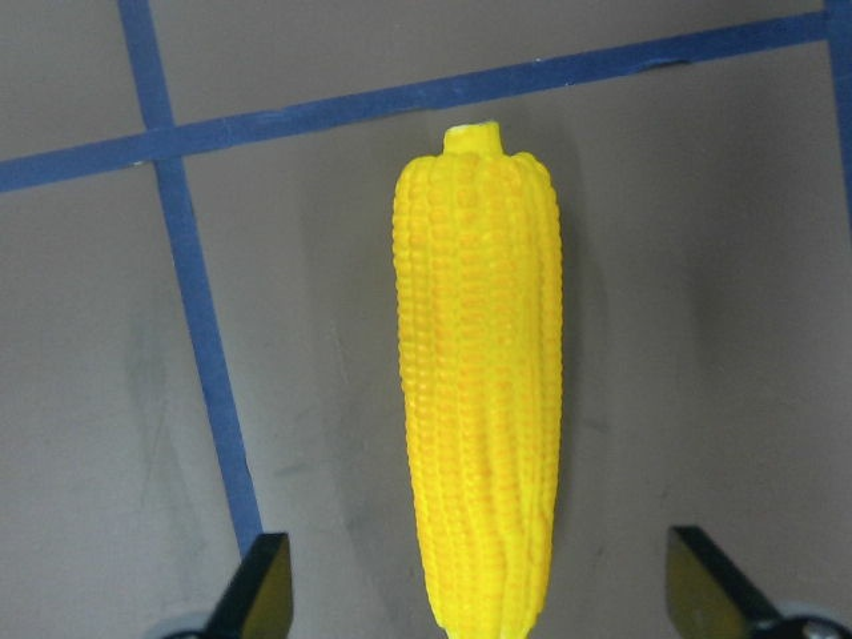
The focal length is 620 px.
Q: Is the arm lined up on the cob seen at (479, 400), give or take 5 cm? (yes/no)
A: Yes.
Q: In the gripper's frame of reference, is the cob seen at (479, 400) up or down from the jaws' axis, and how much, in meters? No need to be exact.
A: 0.03 m up.
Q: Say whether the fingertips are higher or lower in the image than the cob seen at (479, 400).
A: Lower.
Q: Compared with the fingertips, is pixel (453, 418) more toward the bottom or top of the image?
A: Top.
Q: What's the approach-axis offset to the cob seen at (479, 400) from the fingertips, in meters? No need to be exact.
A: ~0.02 m.
